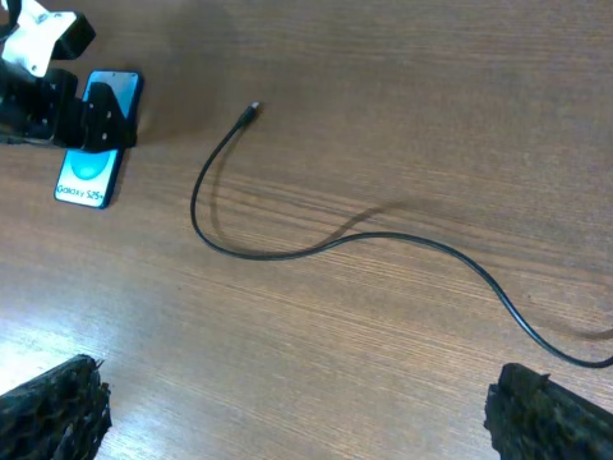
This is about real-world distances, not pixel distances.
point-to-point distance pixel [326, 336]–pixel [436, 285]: 4.0in
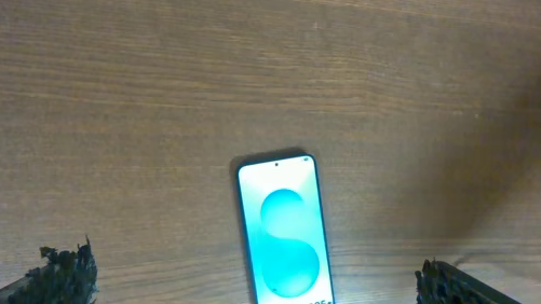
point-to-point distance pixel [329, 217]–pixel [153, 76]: 8.2in
